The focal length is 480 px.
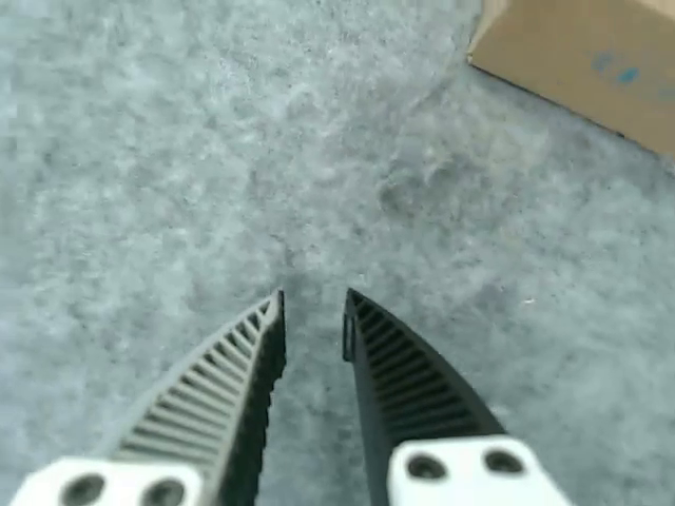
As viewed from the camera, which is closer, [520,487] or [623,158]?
[520,487]

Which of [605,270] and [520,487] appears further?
[605,270]

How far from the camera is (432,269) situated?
0.561 feet

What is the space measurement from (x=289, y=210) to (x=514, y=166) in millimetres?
87

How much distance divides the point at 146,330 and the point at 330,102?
0.105 m

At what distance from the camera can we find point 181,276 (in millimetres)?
161

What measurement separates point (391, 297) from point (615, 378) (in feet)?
0.282

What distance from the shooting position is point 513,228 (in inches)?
6.97

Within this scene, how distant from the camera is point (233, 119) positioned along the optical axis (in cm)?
17.4

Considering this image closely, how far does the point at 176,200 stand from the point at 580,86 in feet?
0.511

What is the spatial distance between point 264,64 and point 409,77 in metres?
0.056

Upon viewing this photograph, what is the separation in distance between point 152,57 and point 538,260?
161mm

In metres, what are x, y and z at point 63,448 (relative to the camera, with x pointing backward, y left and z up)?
(-0.148, 0.084, -0.060)

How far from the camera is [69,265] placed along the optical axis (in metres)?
0.158

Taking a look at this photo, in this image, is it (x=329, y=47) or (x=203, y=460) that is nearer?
(x=203, y=460)

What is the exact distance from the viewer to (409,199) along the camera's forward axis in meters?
0.175

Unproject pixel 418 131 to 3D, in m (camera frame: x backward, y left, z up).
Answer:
(-0.180, -0.031, 0.047)

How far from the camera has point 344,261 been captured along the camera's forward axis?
168 millimetres

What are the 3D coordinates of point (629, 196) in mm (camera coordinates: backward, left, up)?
(-185, -114, 23)

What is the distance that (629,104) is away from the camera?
0.589 ft

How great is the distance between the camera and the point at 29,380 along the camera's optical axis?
151 millimetres
